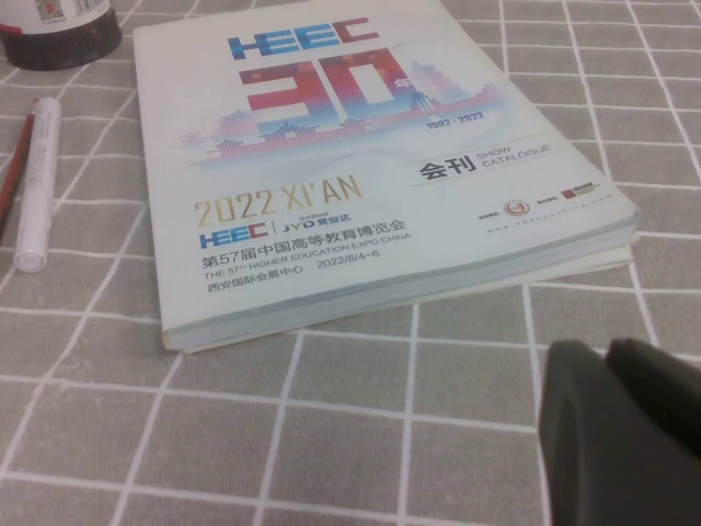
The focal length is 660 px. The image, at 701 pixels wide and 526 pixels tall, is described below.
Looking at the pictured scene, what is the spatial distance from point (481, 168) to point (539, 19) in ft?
0.74

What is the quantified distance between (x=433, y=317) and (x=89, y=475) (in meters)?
0.15

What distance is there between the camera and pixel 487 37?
47.9cm

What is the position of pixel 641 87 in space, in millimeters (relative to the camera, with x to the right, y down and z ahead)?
(190, -116, 423)

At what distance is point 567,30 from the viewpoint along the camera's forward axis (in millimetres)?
483

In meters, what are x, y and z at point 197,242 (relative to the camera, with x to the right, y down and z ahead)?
(-0.066, -0.013, 0.303)

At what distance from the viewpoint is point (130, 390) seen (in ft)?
0.88

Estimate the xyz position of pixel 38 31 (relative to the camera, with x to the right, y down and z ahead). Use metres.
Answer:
(-0.202, -0.160, 0.446)

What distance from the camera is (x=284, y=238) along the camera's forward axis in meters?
0.30

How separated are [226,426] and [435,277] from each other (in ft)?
0.35

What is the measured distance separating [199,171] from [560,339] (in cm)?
19.5

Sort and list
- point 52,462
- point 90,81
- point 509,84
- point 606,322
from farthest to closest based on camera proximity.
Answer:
point 90,81
point 509,84
point 606,322
point 52,462

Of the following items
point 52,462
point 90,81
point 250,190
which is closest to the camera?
point 52,462

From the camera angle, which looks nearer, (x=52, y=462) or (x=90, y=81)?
(x=52, y=462)

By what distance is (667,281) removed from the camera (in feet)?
0.98

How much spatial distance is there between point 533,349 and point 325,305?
8.8 centimetres

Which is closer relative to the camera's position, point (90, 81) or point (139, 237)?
point (139, 237)

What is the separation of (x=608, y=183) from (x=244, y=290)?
0.593 feet

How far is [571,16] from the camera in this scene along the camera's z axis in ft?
1.64

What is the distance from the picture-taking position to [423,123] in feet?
1.20

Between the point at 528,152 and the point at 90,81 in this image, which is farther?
the point at 90,81

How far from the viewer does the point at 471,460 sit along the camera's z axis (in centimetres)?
23.9

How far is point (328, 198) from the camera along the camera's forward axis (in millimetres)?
322
